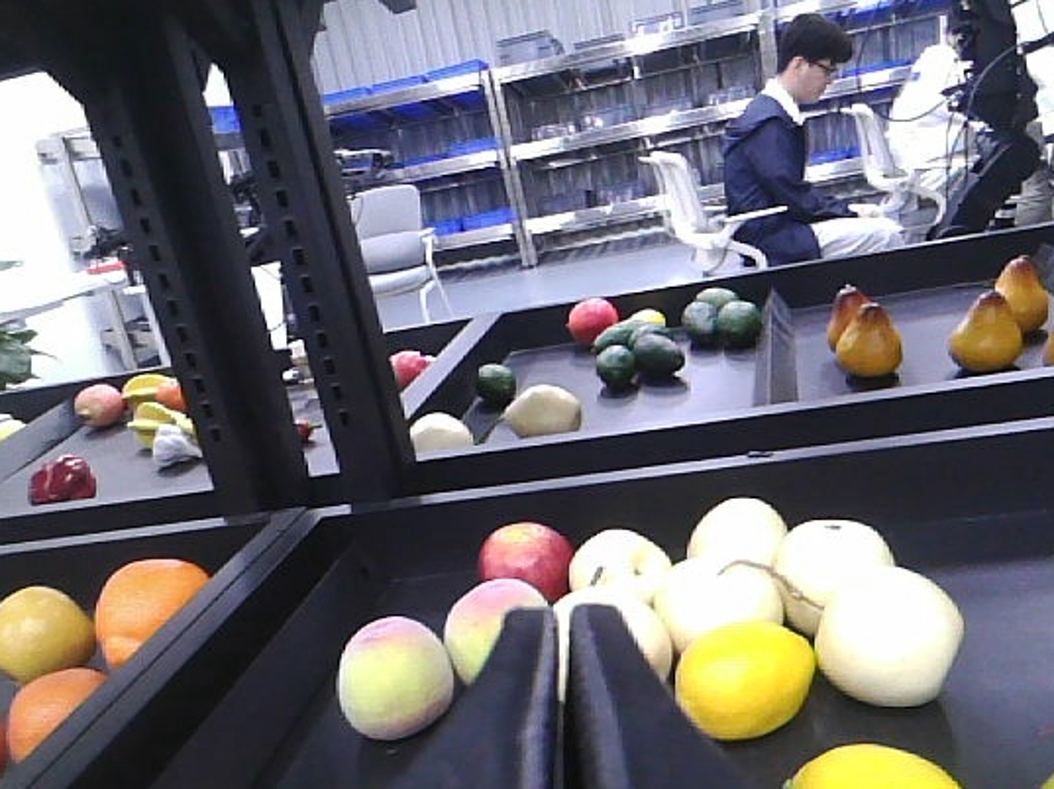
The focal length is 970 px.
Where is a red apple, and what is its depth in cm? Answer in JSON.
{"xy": [591, 316], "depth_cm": 153.7}
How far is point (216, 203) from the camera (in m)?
0.889
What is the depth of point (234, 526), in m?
0.912
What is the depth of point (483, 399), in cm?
137.7
